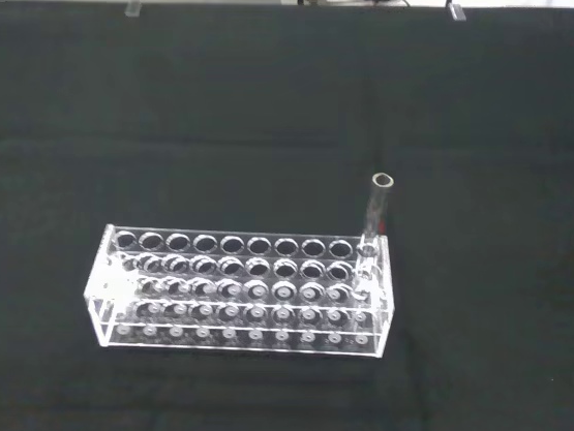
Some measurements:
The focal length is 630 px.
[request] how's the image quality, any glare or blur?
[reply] A bit soft, with bright glare at the left end of the clear plastic.
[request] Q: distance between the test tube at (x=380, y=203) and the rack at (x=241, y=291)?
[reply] About 152 mm.
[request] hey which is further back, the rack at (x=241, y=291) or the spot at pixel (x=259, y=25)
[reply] The spot at pixel (x=259, y=25).
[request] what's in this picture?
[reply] A clear plastic test tube rack on a dark cloth-like surface, with one clear tube standing in a hole at its right end.
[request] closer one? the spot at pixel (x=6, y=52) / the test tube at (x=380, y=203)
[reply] The test tube at (x=380, y=203).
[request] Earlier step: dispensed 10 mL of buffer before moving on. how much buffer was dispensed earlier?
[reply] 10 mL
